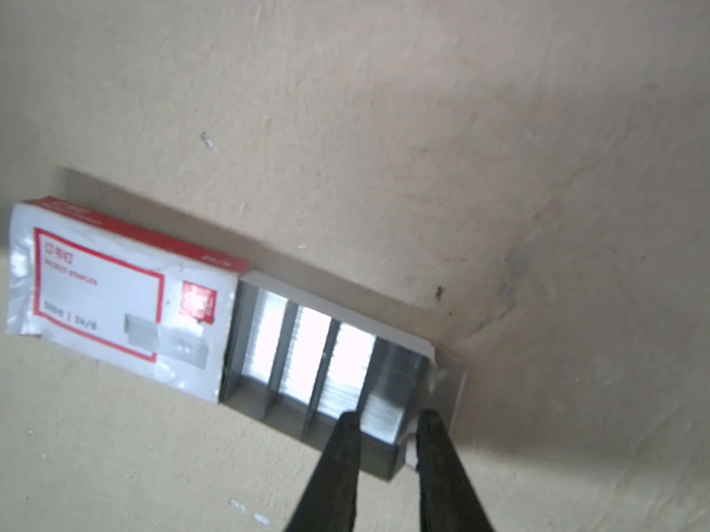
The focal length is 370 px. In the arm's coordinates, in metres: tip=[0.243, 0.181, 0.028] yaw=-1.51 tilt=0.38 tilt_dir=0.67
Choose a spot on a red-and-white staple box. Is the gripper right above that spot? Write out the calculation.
Red-and-white staple box: at (113, 290)
Going straight down, the gripper lands at: (393, 413)
Offset right in the picture ~ -0.079 m
Offset up in the picture ~ 0.031 m
Picture right, in the arm's axes = (cos(yaw), sin(yaw)) = (cos(-1.51), sin(-1.51)) = (0.061, -0.998)
Picture up, in the arm's axes = (-sin(yaw), cos(yaw)) = (0.998, 0.061)
Move = offset right * picture right + offset up * picture up = -0.079 * (0.061, -0.998) + 0.031 * (0.998, 0.061) = (0.026, 0.081) m
Goal = tip + move = (0.243, 0.181) + (0.026, 0.081) = (0.269, 0.262) m
Distance to move = sqrt(0.026**2 + 0.081**2) = 0.085 m
Lined up (within 0.02 m)? 0.085 >= 0.02, so no
